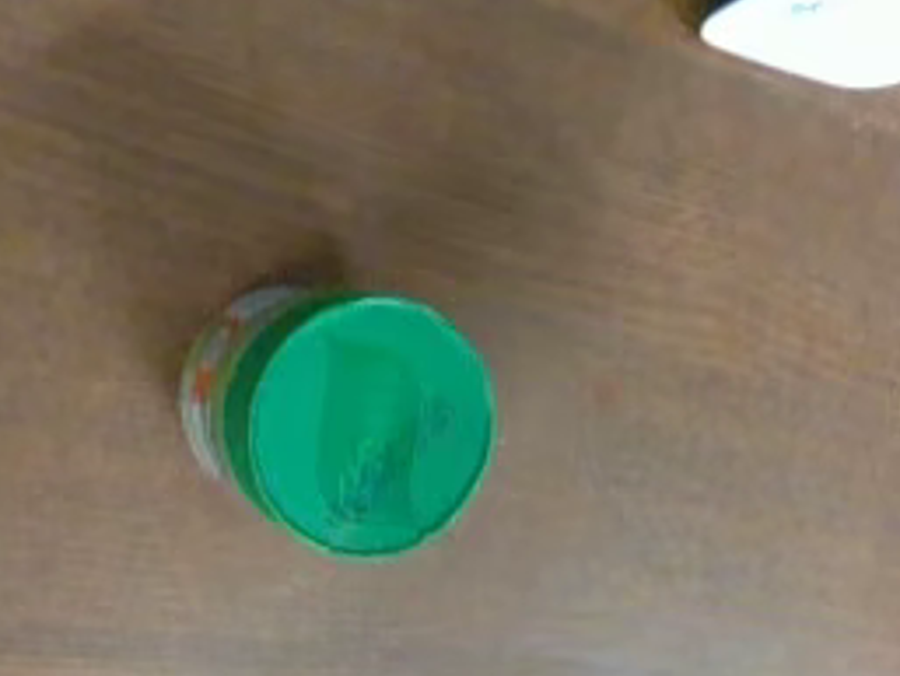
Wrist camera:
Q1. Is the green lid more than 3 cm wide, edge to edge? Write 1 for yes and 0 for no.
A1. 1

